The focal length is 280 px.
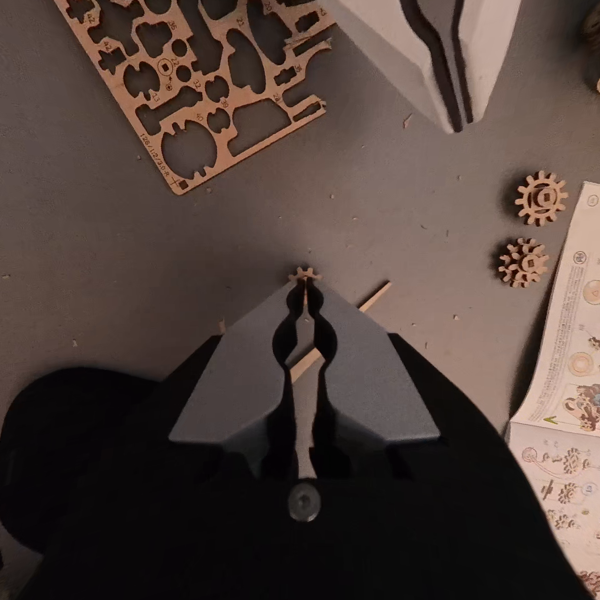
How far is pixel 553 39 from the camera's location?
153mm

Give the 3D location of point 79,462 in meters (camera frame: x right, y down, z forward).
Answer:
(-0.132, 0.098, 0.172)

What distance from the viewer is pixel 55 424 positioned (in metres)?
0.170

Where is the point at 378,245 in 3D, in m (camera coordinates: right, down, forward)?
(0.048, -0.033, 0.170)

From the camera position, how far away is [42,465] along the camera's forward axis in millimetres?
173

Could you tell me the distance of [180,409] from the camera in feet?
0.235

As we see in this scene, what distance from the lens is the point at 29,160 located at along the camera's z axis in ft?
0.558

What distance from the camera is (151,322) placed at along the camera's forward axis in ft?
0.593

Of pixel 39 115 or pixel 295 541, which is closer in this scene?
pixel 295 541

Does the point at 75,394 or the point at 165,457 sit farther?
the point at 75,394

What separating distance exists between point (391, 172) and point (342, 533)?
17.1cm

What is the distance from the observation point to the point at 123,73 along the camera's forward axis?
0.504ft

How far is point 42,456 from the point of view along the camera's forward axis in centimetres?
17.2

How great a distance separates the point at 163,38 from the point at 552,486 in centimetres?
35.8

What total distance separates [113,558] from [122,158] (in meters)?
0.189

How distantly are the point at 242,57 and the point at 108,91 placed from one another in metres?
0.078

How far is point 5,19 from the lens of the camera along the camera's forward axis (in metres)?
0.161

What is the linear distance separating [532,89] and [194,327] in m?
0.240

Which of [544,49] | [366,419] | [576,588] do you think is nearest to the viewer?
[576,588]

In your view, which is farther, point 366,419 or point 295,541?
point 366,419

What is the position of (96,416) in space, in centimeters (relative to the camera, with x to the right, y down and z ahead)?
(-11.9, 6.9, 16.8)

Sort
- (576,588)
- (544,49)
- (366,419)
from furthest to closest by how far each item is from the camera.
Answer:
(544,49) → (366,419) → (576,588)

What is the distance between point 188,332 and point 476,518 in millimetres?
169
